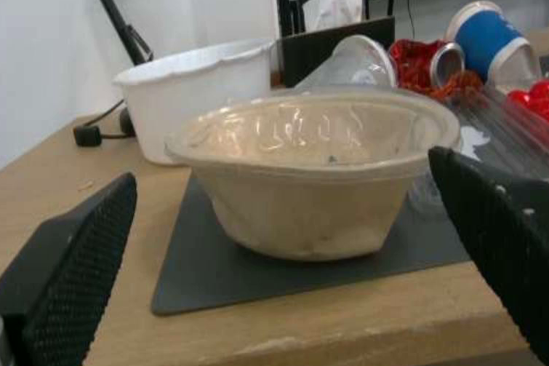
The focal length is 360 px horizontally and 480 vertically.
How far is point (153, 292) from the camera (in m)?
0.24
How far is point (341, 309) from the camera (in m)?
0.20
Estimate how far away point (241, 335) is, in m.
0.20
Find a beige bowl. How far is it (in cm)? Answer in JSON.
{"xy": [309, 166], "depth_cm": 18.4}
